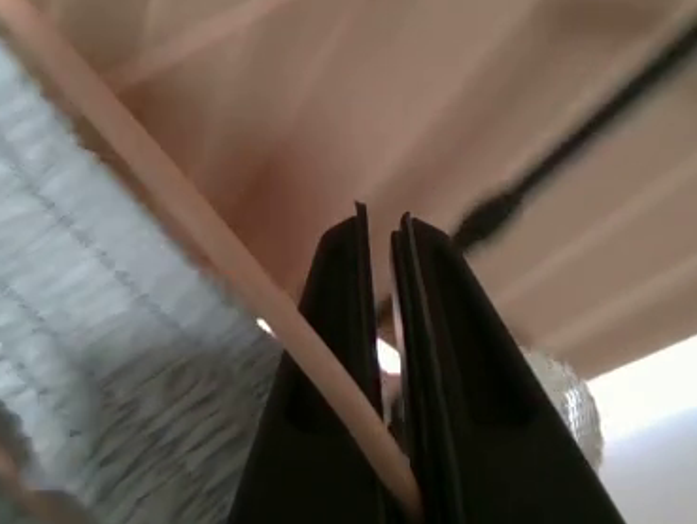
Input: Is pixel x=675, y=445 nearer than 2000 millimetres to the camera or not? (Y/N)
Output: Y.
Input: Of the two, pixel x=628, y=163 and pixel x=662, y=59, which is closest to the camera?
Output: Pixel x=662, y=59.
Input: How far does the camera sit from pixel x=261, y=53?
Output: Roughly 623 millimetres.
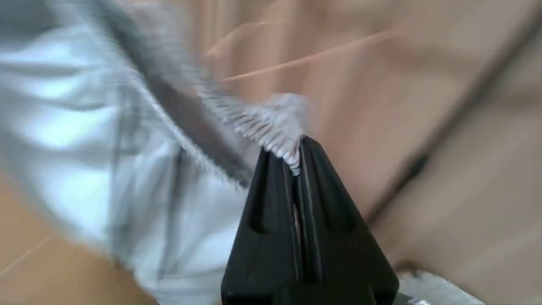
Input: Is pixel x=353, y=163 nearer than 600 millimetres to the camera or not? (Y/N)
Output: N.
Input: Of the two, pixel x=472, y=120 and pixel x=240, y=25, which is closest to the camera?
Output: Pixel x=472, y=120.
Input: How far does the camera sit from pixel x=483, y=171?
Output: Roughly 603 millimetres.
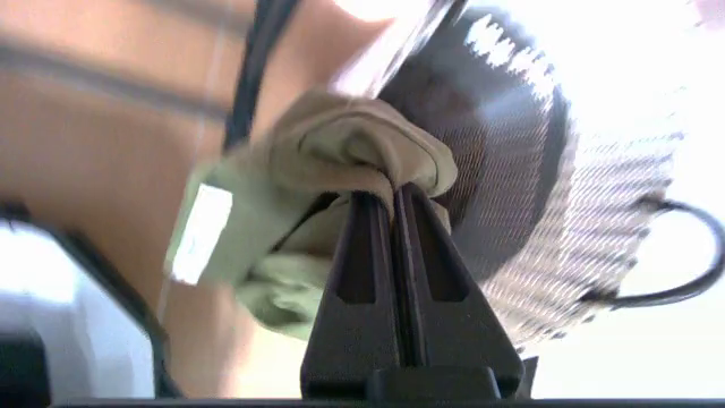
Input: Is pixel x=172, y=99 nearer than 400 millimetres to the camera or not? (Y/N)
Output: N.
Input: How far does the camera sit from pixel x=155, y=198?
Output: Roughly 594 millimetres.
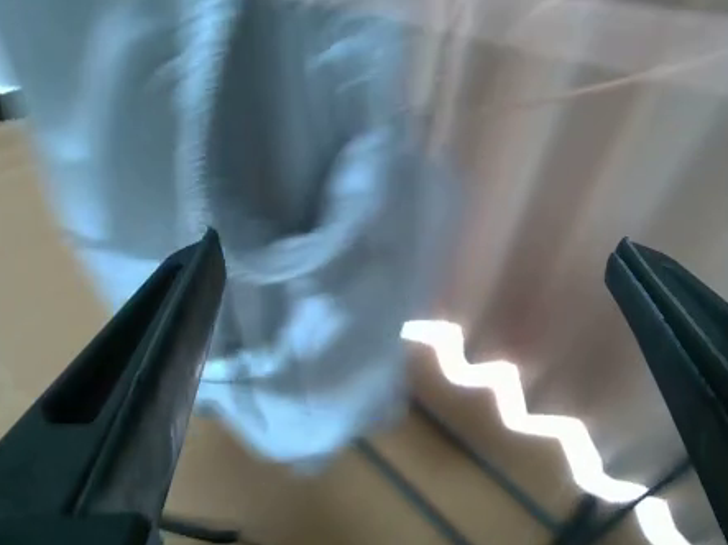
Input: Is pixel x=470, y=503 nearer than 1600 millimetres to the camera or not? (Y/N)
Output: Y.
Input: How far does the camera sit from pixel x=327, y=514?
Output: Roughly 1013 millimetres.
